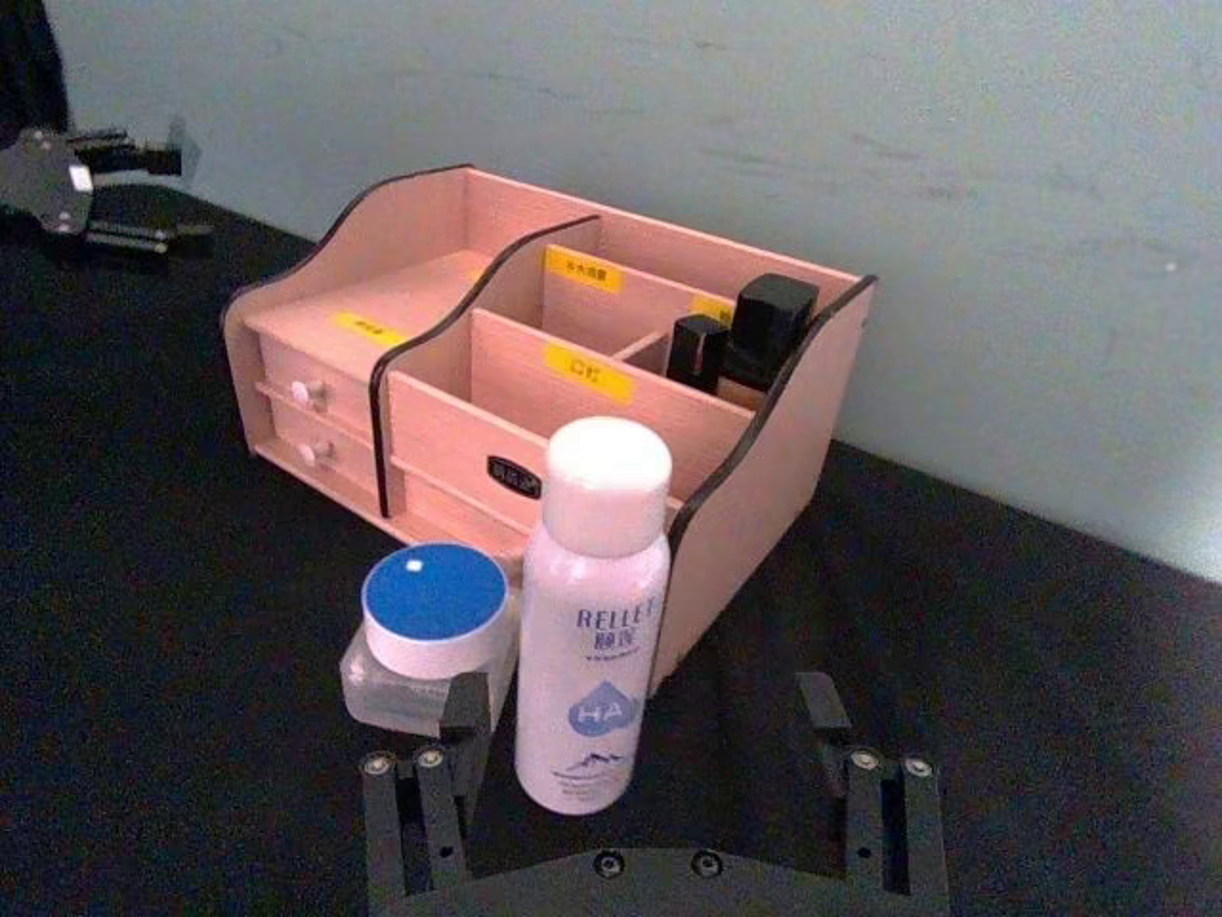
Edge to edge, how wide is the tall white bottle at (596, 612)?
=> 1.7 inches
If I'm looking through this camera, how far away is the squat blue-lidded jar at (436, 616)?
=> I'd say 10.6 inches.
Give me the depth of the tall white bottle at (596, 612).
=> 8.3 inches, roughly.
